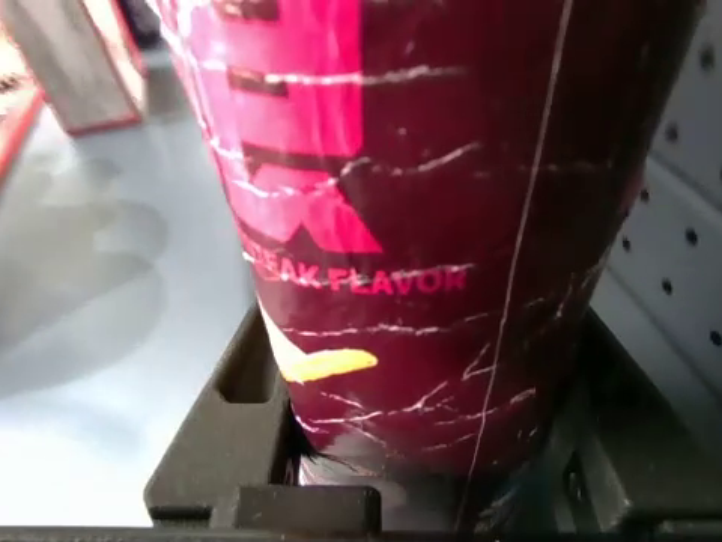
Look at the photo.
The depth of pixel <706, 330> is 16.7 centimetres.
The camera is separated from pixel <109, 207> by 30.0 centimetres.
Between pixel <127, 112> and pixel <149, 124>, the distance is 1.8 centimetres.
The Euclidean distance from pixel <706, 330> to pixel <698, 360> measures 1.3 centimetres.
